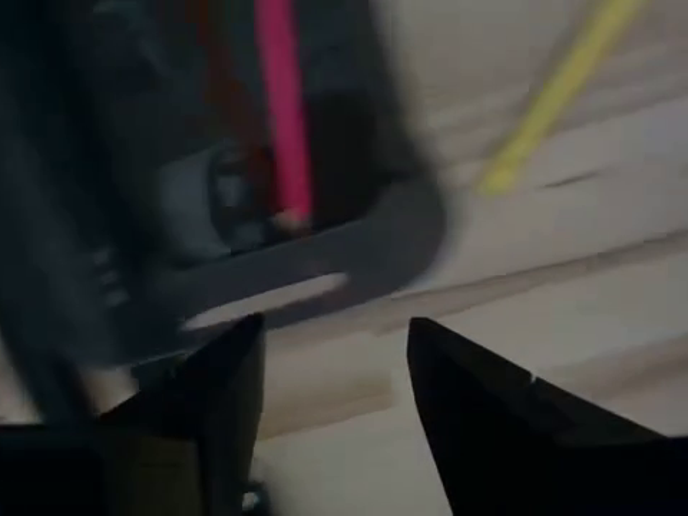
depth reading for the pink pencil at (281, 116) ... 20.7cm.
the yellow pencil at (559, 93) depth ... 20.9cm.
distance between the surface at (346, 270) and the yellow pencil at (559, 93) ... 12.1cm.
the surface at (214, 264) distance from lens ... 22.2cm.
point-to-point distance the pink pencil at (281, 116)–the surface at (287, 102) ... 0.7cm.
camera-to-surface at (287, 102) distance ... 20.6cm.
